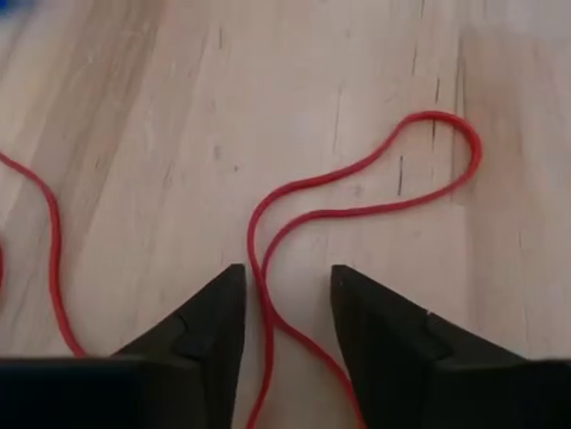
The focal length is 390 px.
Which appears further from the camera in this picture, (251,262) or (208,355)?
(251,262)

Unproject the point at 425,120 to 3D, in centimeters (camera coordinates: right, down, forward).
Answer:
(4.5, -3.0, 12.9)

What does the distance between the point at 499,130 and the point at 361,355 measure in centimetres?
9.0

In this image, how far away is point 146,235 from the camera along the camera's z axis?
0.109 meters

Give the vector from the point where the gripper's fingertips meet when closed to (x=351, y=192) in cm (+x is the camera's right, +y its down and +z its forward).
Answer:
(1.8, -2.7, 0.9)

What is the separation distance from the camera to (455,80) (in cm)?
13.6

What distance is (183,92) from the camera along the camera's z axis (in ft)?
0.412

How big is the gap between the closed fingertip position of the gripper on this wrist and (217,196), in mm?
34

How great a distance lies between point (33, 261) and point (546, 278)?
0.147m

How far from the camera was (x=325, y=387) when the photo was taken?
101mm

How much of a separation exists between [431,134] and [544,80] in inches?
1.87

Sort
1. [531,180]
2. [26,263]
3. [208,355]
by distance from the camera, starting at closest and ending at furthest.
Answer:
1. [208,355]
2. [26,263]
3. [531,180]

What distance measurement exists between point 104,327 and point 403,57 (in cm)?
12.9

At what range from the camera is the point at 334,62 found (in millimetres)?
134

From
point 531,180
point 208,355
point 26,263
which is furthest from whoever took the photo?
point 531,180

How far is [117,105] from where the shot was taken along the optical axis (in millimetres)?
122

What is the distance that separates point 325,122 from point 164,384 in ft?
0.330

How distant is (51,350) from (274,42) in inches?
4.68

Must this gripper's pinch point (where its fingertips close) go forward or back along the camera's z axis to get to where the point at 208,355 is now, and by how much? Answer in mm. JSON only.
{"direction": "back", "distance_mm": 48}

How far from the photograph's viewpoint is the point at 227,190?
0.116 metres

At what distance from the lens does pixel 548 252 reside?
0.388 feet

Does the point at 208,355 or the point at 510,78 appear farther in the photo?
the point at 510,78

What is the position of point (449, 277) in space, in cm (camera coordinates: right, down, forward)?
(4.6, 1.8, 11.3)

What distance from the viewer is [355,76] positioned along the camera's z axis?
0.133 m

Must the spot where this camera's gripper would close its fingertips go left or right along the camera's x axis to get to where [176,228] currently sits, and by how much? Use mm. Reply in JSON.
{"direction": "left", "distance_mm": 33}

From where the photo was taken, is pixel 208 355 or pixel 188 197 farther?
pixel 188 197

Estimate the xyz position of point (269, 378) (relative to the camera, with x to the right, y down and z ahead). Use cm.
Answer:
(-0.4, 4.3, 10.0)
